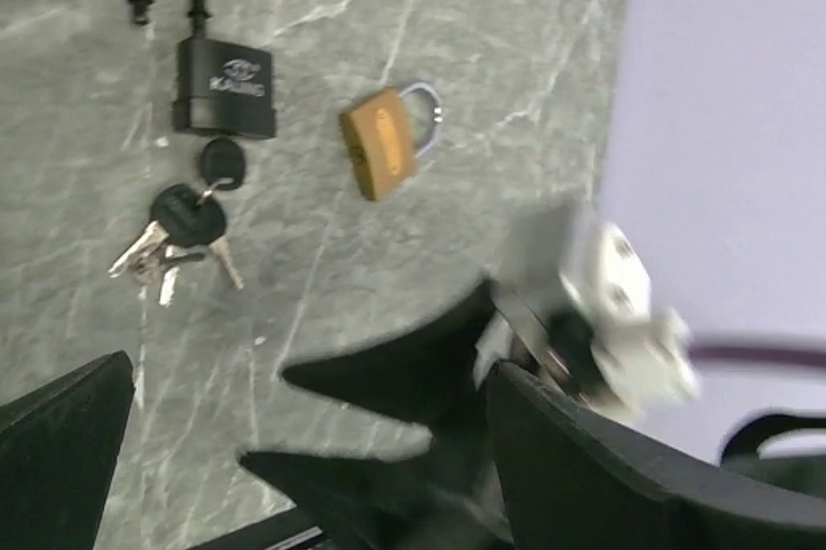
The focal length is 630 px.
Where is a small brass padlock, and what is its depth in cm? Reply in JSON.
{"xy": [387, 145], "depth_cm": 44.8}
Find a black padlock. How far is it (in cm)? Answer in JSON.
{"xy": [223, 82], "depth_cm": 33.6}
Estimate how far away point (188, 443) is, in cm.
39.3
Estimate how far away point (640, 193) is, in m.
0.772
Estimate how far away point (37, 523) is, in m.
0.102
